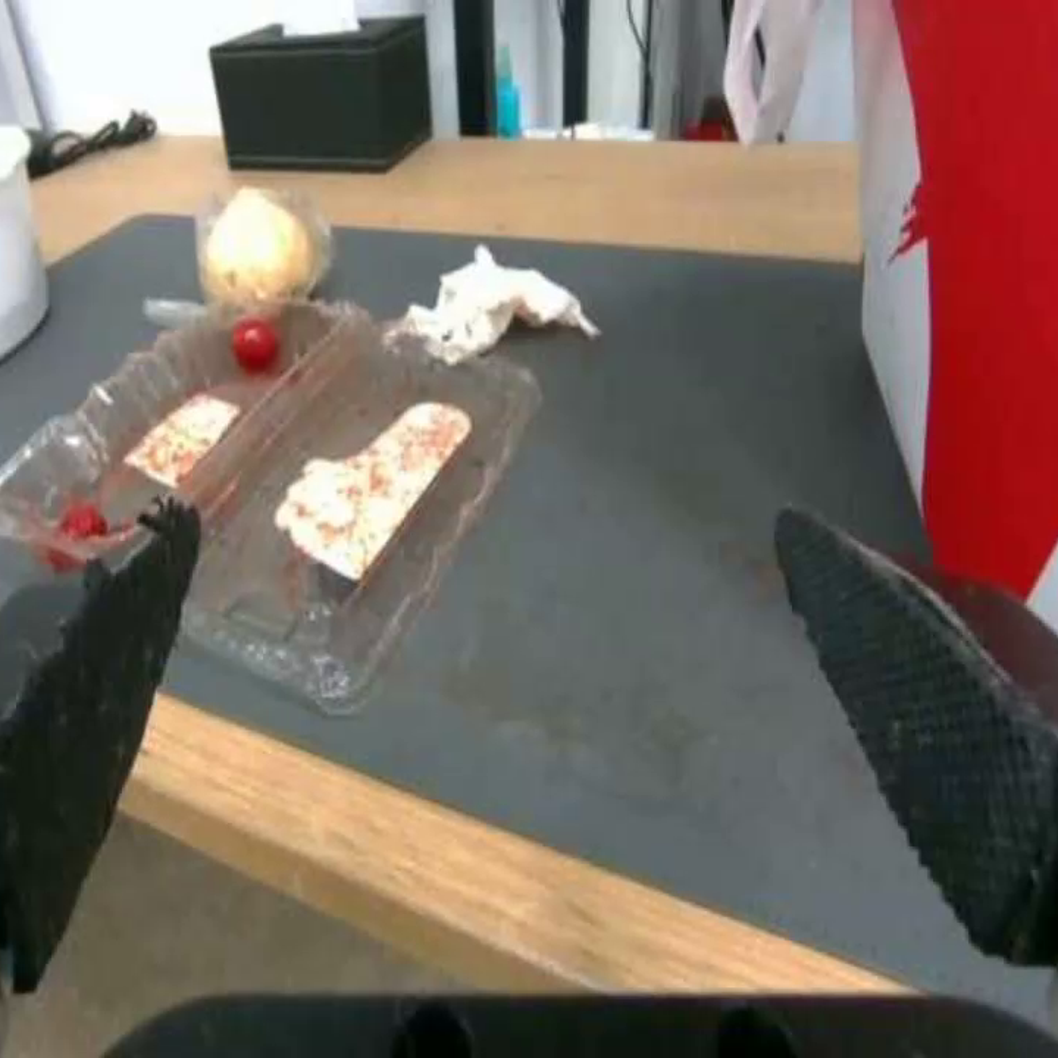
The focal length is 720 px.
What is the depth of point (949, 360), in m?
0.226
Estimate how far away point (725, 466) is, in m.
0.348
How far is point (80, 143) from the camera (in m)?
0.893
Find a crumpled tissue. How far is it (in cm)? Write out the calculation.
Pixel: (491, 307)
Edge pixels: (403, 316), (562, 286)
Size in the image = √((562 − 403)² + (316 − 286)²) = 162 px
Physical size ≈ 10.4 cm
Depth = focal length × physical size ÷ size in the image = 720 × 10.4 ÷ 162 = 46.2 cm
